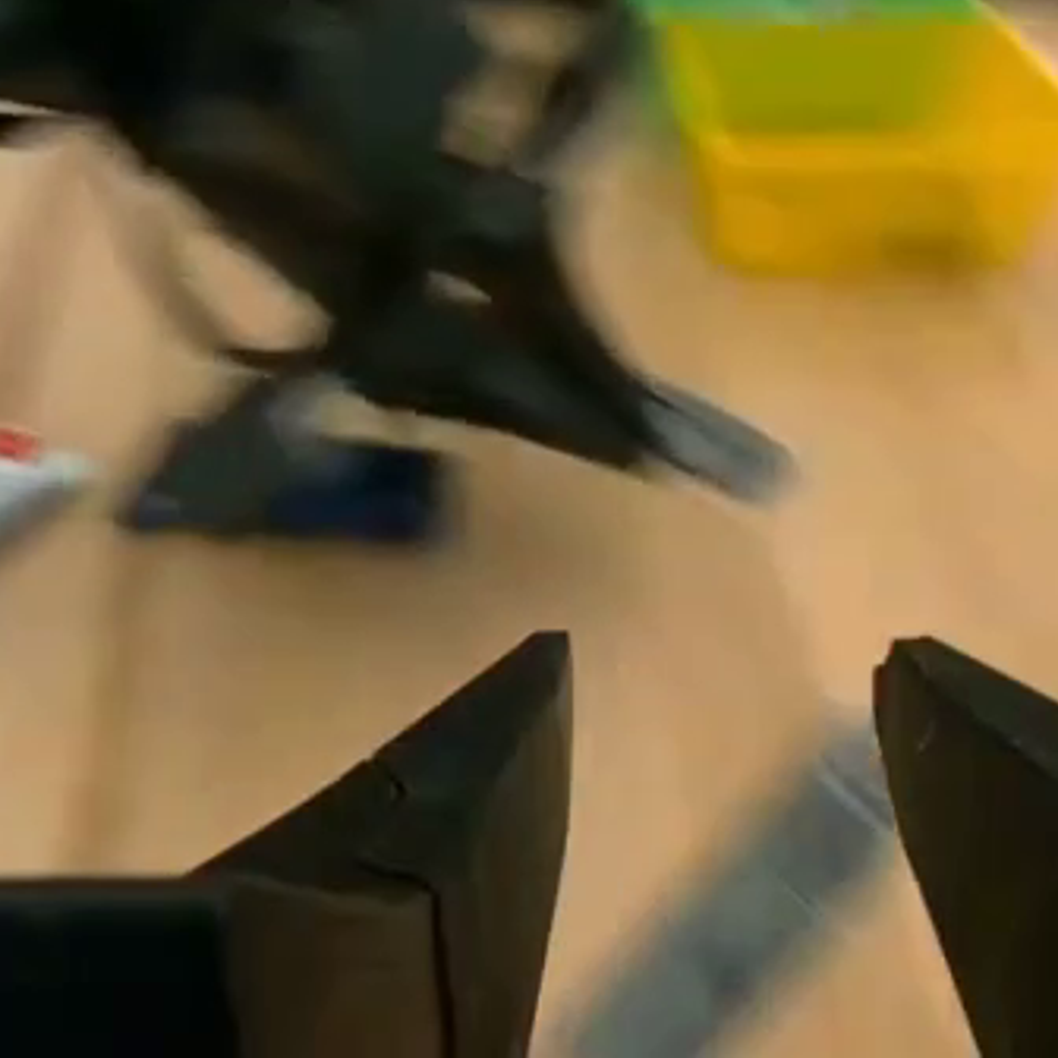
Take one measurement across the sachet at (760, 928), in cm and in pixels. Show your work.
Actual size ≈ 2.8 cm
Edge pixels: (703, 876), (796, 961)
Apparent size = √((796 − 703)² + (961 − 876)²) = 126 px
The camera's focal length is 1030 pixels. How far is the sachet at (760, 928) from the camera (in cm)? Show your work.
Distance from the camera = focal length × actual size ÷ apparent size = 1030 × 2.8 ÷ 126 = 22.9 cm
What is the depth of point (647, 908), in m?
0.25
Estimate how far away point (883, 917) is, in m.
0.25
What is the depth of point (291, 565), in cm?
30.6
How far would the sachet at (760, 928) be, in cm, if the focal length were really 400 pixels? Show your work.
Distance from the camera = focal length × actual size ÷ apparent size = 400 × 2.8 ÷ 126 = 8.9 cm
